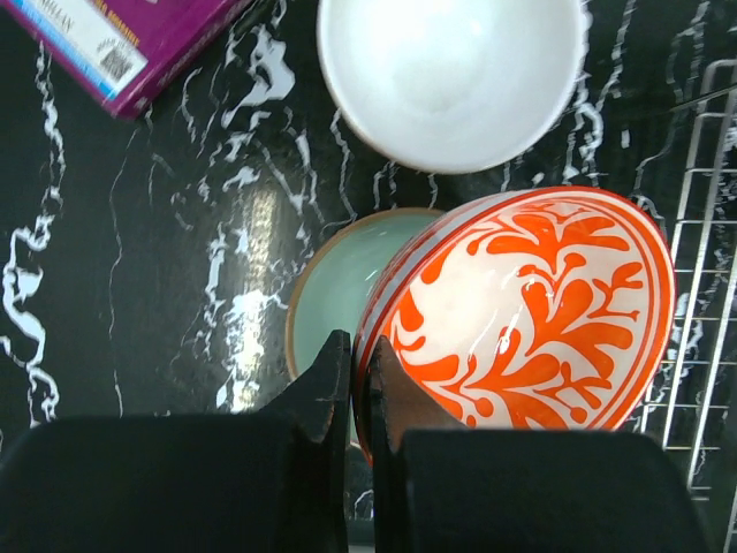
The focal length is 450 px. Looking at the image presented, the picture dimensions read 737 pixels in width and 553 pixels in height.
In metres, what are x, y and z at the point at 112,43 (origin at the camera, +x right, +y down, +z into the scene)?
(-0.132, -0.122, 0.228)

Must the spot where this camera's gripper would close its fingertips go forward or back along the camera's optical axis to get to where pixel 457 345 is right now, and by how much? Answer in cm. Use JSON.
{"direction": "forward", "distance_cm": 3.0}

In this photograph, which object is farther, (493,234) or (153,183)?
(153,183)

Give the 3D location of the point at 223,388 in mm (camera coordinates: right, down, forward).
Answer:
(-97, 72, 298)

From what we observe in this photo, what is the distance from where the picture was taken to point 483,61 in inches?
7.66

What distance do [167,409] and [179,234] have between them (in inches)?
4.67

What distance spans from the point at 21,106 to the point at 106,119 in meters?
0.05

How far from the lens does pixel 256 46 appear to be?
0.837 feet

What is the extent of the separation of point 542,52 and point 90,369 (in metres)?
0.32

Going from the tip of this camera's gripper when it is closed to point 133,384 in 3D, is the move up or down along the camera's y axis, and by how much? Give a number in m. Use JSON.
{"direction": "down", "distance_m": 0.049}

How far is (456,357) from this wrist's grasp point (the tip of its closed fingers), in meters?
0.05

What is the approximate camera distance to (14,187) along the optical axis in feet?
0.86

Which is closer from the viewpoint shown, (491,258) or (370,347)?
(370,347)

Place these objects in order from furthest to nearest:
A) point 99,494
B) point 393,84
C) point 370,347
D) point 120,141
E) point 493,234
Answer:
point 120,141
point 393,84
point 493,234
point 370,347
point 99,494

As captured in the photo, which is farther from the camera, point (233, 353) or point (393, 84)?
point (233, 353)

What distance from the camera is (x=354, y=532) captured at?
1.078 ft

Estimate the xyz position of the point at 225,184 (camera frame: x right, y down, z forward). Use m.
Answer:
(-0.088, -0.058, 0.270)

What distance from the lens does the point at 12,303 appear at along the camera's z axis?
0.912ft

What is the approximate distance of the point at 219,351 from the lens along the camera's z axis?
292 mm

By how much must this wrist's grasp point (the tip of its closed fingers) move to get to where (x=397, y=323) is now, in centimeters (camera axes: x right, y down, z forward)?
(1.2, -0.4, 1.3)

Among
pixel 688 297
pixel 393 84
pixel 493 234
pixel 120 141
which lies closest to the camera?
pixel 493 234

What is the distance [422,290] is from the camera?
0.534 feet

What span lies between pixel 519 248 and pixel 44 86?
0.28 meters

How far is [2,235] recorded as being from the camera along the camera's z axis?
0.27m

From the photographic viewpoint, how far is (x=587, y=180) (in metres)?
0.28

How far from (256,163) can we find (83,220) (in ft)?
0.36

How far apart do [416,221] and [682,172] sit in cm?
20.3
